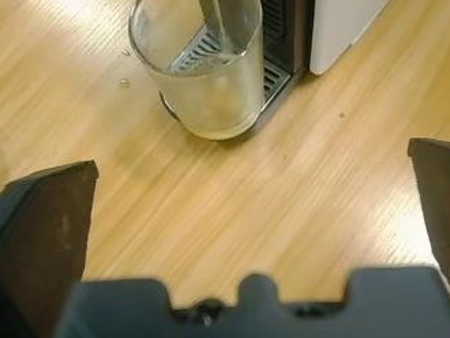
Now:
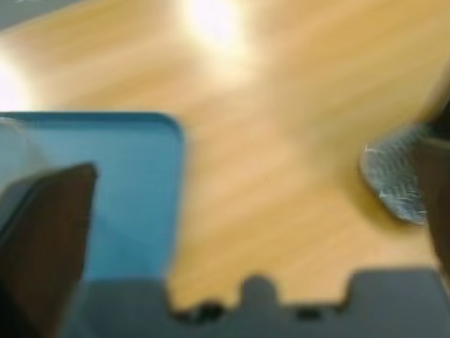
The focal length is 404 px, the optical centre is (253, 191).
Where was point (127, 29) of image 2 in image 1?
out of view
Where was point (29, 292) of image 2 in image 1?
on the gripper
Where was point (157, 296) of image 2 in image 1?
on the gripper
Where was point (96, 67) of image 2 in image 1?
out of view
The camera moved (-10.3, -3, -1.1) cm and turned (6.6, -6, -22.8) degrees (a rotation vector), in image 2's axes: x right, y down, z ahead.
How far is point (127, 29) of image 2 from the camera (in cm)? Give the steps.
In image 1: out of view, so can't triangulate
Depth by eye ≈ 43.0 cm
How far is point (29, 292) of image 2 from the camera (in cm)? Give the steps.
In image 1: it moves with the camera, so can't triangulate
Depth by eye ≈ 8.2 cm
